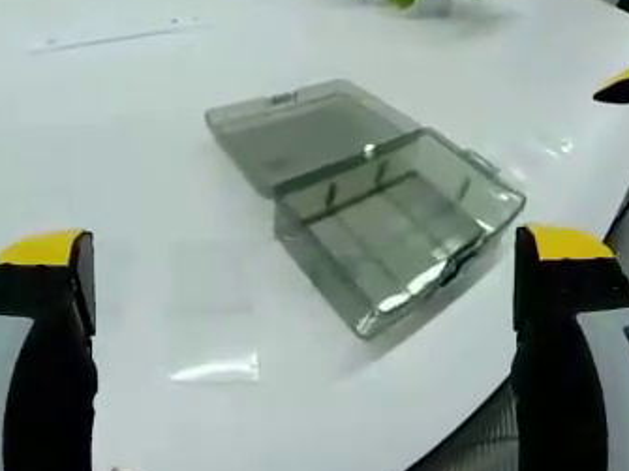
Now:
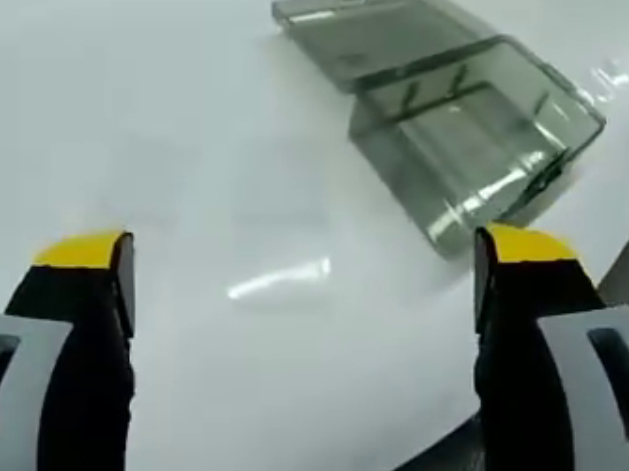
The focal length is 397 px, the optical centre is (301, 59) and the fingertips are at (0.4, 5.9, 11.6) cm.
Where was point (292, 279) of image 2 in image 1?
[223, 367]
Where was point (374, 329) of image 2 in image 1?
[300, 406]
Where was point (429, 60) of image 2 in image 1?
[348, 161]
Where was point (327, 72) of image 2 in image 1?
[252, 178]
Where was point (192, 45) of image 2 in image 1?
[133, 154]
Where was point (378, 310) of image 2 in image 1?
[303, 390]
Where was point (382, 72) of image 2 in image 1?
[303, 175]
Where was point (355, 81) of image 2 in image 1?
[276, 187]
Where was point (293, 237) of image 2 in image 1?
[223, 330]
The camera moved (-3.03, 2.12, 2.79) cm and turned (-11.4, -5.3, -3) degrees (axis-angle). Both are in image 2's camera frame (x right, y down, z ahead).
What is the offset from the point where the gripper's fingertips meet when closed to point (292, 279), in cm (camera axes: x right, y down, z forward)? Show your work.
Match in image 1: (223, 367)
Lens distortion: too large to triangulate
Depth ≈ 17.8 cm
Right of the camera ≈ -0.4 cm
Down from the camera ≈ 11.1 cm
From the fingertips = (right, down, depth) - fingertips = (-0.4, 11.1, 17.8) - (0.4, 5.9, 11.6) = (-0.8, 5.2, 6.2) cm
Between the fingers? no
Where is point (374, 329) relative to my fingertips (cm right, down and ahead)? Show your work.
Match in image 1: (300, 406)
Lens distortion: too large to triangulate
Depth ≈ 15.9 cm
Right of the camera ≈ 3.6 cm
Down from the camera ≈ 13.2 cm
From the fingertips = (right, down, depth) - fingertips = (3.6, 13.2, 15.9) - (0.4, 5.9, 11.6) = (3.2, 7.3, 4.3) cm
Between the fingers? no
